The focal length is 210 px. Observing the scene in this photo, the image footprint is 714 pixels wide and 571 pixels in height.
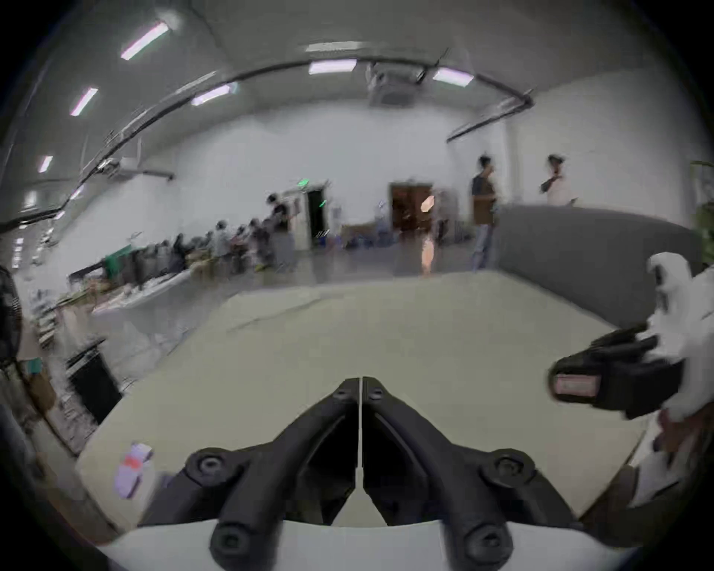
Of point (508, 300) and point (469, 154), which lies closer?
point (508, 300)

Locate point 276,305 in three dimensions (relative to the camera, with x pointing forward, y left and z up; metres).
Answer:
(1.085, 0.438, -0.106)

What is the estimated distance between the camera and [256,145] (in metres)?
5.663

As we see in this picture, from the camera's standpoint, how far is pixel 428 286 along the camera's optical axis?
1197 mm

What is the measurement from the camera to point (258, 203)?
6293 millimetres

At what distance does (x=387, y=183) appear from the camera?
6.547 m

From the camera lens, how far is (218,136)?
17.362ft

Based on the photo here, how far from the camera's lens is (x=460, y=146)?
6215mm

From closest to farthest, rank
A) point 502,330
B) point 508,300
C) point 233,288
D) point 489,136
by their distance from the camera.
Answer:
point 502,330
point 508,300
point 233,288
point 489,136

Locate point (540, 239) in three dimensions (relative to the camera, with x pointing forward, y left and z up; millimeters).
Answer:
(926, -1079, 273)

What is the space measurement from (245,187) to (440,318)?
24.772ft

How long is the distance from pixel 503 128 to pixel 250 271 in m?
9.329

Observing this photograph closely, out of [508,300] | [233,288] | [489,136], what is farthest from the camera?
[489,136]

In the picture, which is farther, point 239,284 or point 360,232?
point 360,232

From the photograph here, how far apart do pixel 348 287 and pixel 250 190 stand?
6835 millimetres

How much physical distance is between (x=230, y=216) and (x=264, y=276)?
4.024 meters

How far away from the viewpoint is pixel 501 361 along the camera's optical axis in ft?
1.688

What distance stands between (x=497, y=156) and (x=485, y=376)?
871.4 cm

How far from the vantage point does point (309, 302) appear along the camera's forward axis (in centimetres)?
109.8

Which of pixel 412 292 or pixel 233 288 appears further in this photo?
pixel 233 288

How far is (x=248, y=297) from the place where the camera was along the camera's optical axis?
4.086ft

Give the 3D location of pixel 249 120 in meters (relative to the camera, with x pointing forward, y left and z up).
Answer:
(5.294, 3.784, 5.840)

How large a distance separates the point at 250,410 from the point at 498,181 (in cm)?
886.0
